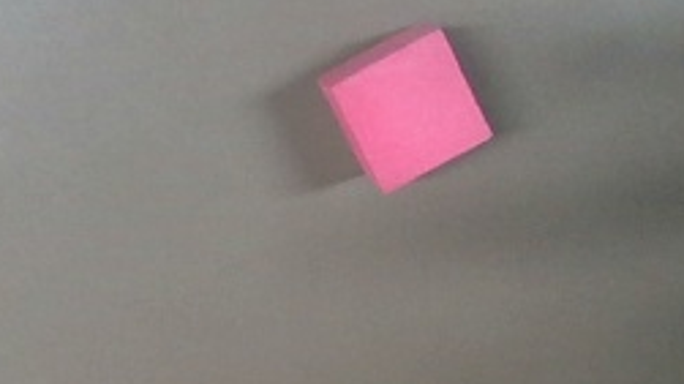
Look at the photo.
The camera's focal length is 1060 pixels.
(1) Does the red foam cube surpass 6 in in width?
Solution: no
